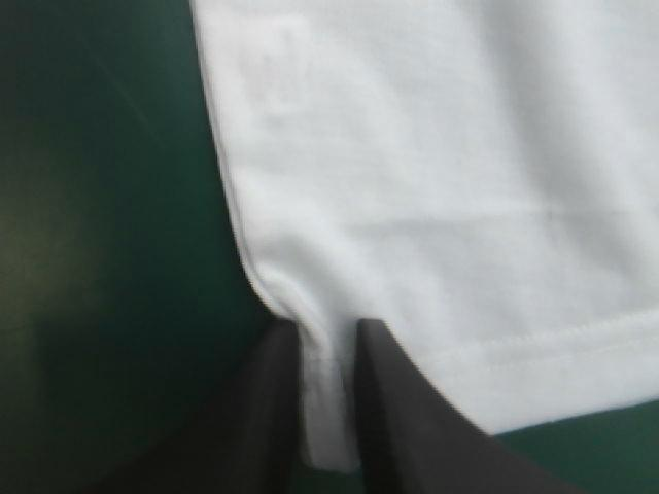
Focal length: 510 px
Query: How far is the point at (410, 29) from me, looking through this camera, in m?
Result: 0.109 meters.
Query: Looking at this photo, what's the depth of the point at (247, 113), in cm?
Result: 10.3 centimeters.
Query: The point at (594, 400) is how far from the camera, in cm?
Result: 12.7 centimeters.
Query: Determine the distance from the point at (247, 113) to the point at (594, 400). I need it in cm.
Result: 10.8 centimeters.
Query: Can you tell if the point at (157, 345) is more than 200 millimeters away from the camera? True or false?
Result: False.
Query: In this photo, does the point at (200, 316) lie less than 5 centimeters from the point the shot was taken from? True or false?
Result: False.
